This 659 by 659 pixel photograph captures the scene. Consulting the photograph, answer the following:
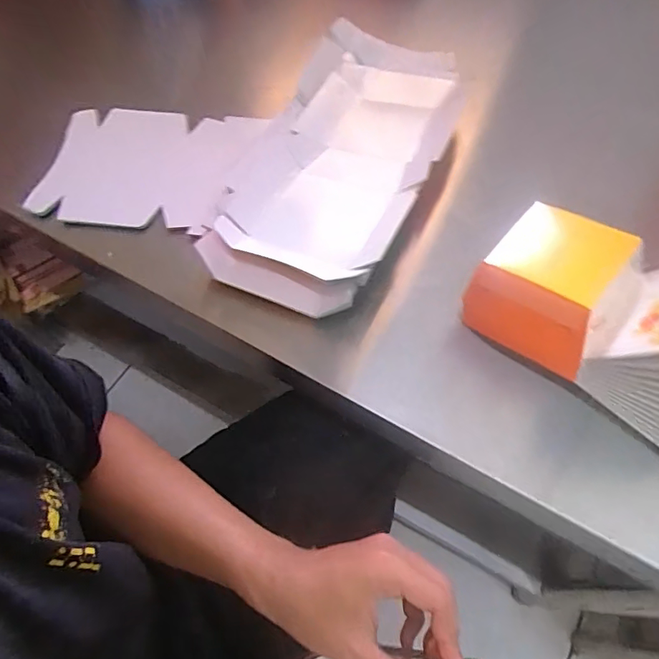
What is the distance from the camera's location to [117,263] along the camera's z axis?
0.500 m

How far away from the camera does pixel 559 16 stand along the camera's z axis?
35.73 inches

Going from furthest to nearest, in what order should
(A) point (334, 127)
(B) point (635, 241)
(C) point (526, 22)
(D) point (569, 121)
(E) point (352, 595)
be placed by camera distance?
1. (D) point (569, 121)
2. (C) point (526, 22)
3. (A) point (334, 127)
4. (B) point (635, 241)
5. (E) point (352, 595)

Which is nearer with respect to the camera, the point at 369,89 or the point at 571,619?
the point at 369,89

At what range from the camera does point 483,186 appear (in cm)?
120.3

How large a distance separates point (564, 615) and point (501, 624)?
12.9cm

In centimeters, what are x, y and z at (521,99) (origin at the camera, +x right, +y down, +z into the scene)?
(40.7, -48.6, 104.5)

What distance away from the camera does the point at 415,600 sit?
0.322m

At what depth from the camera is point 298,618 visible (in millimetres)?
331

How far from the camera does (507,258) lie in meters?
0.425

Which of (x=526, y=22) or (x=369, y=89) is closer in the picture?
(x=369, y=89)

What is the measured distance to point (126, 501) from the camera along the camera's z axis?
0.397 metres

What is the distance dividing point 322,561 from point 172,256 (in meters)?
0.320

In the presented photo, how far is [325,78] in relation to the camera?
0.586 meters

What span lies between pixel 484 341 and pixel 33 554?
0.372 metres

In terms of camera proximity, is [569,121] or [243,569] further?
[569,121]

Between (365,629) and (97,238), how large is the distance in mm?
442

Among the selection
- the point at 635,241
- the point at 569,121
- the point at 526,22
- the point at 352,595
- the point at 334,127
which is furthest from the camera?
the point at 569,121

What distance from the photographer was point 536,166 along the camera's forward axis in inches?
44.43

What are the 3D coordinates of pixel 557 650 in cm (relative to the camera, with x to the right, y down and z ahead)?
(45.7, 64.4, 98.9)

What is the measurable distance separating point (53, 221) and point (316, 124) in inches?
11.87

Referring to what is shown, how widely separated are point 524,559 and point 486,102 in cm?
92.0

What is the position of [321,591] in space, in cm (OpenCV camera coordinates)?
(-0.6, 17.6, 33.2)
